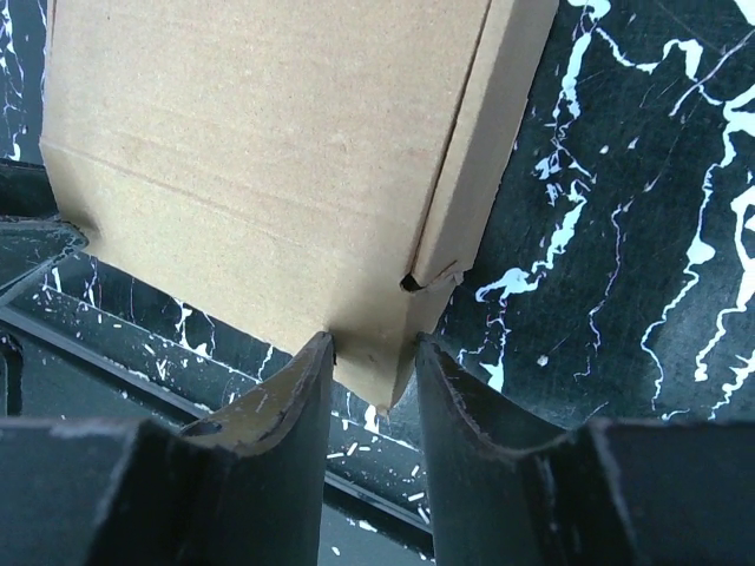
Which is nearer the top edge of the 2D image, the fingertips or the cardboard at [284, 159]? the cardboard at [284, 159]
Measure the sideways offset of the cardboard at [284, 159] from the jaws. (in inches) left: 1.1 inches
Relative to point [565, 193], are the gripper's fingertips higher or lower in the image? lower
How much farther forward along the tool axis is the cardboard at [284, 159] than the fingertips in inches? 1.5 inches
